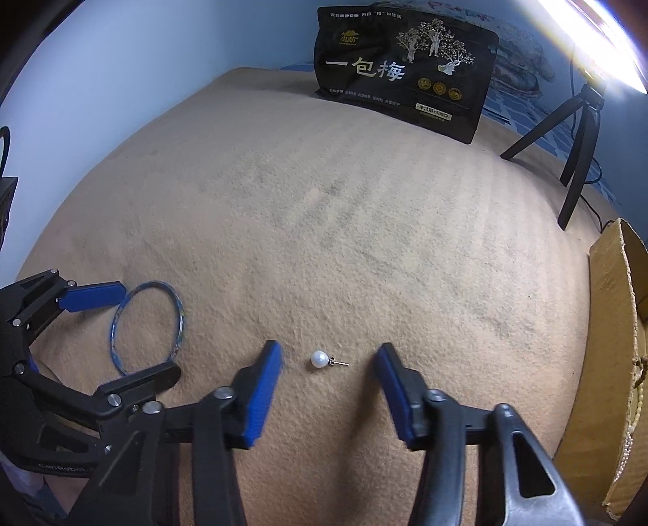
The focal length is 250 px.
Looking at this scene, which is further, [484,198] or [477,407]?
[484,198]

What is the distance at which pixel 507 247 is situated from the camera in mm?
157

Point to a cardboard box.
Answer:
[612,324]

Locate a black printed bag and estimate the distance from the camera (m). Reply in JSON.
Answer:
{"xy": [405, 81], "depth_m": 0.225}

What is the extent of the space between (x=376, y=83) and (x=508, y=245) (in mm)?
260

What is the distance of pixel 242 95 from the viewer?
31.7 cm

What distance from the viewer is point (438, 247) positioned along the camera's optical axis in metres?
0.156

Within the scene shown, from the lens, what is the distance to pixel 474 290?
0.140 m

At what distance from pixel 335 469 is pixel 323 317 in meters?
0.081

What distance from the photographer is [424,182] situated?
0.628ft

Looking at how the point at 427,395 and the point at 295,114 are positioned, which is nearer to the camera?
the point at 427,395

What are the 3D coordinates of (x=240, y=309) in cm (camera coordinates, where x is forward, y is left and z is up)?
(13.6, 4.9, -1.6)

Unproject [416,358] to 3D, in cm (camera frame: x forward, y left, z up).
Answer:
(12.0, -4.8, -4.1)

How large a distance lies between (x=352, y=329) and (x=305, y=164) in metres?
0.152

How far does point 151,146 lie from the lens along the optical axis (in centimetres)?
25.4

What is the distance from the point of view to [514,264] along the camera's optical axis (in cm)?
15.0

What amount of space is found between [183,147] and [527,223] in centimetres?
38.7

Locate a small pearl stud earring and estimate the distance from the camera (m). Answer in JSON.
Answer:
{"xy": [319, 358], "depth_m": 0.117}

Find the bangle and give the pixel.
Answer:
(180,318)

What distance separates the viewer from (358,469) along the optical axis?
0.306ft

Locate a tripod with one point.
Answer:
(579, 134)

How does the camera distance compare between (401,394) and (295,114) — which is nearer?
(401,394)
